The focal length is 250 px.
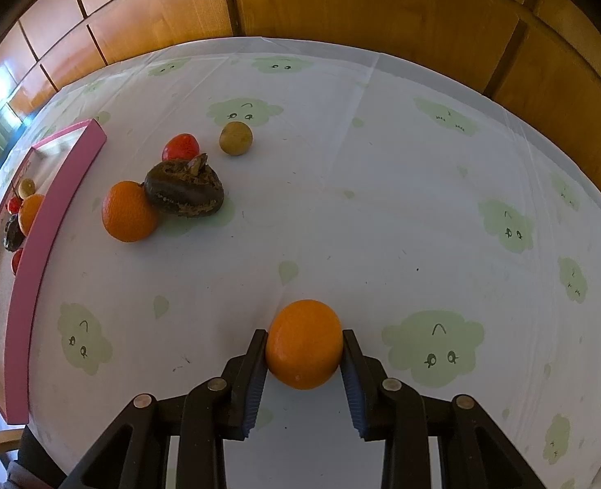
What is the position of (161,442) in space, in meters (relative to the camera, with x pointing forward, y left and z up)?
(0.052, 0.045, -0.061)

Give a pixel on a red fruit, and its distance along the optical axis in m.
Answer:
(181, 147), 0.150 m

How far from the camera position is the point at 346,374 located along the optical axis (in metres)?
0.092

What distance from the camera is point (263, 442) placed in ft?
0.317

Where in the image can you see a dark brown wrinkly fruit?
[184, 188]

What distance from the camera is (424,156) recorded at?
6.66 inches

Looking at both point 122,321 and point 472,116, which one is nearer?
point 122,321

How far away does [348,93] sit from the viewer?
0.200 m

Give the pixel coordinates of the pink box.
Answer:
[50, 238]

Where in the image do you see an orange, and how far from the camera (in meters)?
[304,344], 0.092 meters

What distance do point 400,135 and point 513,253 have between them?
0.420 feet

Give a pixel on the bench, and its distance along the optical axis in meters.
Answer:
(390,229), 0.144 meters

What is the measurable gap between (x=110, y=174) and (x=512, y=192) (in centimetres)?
35.4

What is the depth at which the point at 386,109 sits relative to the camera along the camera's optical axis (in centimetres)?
19.1

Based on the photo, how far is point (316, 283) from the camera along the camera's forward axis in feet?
0.431

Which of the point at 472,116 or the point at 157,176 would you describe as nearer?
the point at 157,176

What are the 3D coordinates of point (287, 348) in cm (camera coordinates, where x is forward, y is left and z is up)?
(9.3, 0.5, -4.1)

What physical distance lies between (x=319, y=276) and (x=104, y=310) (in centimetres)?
14.1

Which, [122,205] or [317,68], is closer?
[122,205]

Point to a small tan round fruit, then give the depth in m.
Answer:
[235, 138], 0.156 m

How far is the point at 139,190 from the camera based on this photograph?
0.410 ft

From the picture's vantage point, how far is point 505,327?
117 millimetres

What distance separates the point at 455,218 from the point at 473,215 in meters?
0.019
